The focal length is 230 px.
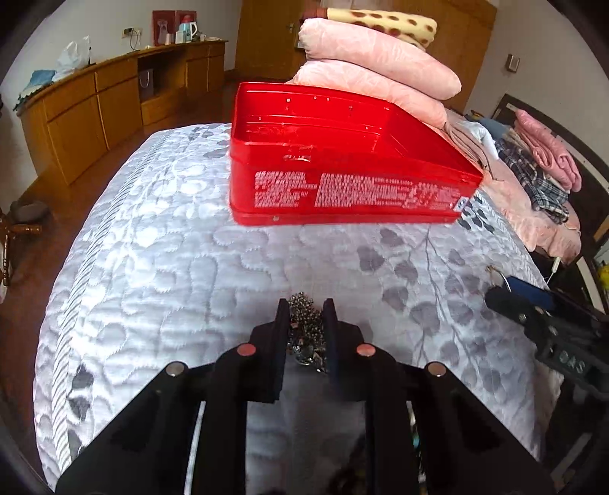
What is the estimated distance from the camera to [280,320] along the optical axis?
0.098 m

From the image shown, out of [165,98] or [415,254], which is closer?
[415,254]

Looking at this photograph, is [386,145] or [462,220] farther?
[386,145]

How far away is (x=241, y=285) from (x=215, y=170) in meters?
0.140

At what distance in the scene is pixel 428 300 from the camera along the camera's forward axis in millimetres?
160

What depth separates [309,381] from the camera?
0.112m

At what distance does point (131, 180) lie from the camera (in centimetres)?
19.2

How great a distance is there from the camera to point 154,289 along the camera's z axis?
5.05 inches

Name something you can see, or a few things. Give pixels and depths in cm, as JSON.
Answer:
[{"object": "quilted bedspread", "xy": [160, 267], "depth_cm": 13.9}]

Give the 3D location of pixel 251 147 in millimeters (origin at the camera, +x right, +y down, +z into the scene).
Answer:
(-33, -60, 126)

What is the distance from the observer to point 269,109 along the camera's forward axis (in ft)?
0.981

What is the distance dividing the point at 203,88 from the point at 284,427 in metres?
2.659

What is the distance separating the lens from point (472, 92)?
2.123 m

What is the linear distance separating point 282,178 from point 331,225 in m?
0.064

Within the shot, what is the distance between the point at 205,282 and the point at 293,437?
0.106m

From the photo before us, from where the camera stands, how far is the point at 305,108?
311 mm

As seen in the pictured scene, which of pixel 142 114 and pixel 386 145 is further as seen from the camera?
pixel 142 114

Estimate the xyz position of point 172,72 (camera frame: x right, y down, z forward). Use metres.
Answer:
(-1.178, -1.567, 1.353)
